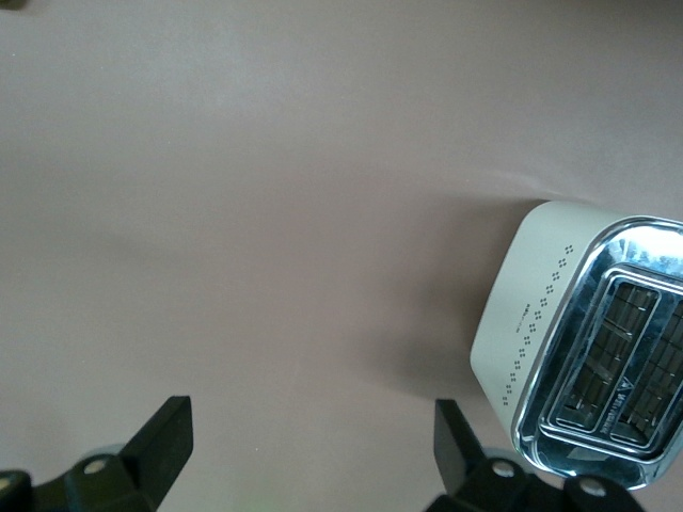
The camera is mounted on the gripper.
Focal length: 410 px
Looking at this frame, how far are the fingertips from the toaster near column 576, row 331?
282mm
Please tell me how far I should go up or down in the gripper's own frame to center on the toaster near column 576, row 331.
25mm down
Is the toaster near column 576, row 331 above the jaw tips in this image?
yes
